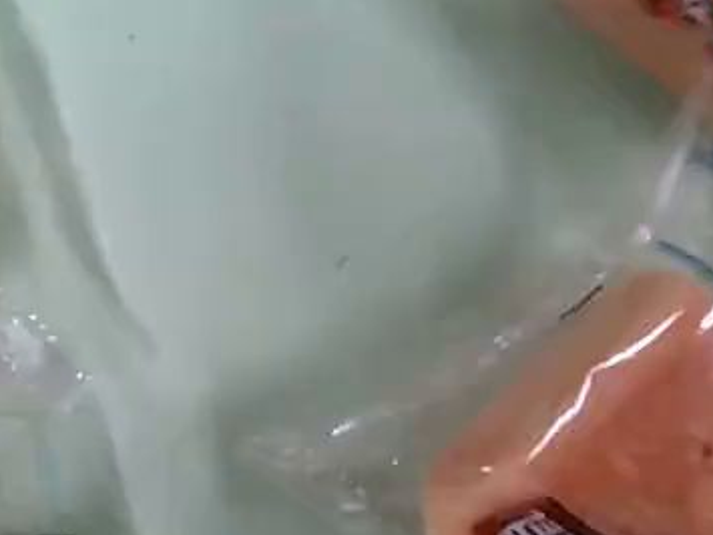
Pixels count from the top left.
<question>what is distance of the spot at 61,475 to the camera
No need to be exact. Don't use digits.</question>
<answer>nineteen centimetres</answer>
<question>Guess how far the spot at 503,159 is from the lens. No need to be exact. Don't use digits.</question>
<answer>eighteen centimetres</answer>
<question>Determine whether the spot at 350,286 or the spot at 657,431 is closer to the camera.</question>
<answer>the spot at 657,431</answer>
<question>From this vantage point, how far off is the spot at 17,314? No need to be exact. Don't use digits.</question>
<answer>eighteen centimetres</answer>
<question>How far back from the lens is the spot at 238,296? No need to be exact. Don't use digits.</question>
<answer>eighteen centimetres</answer>
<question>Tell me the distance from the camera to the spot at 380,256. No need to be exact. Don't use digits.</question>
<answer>eighteen centimetres</answer>
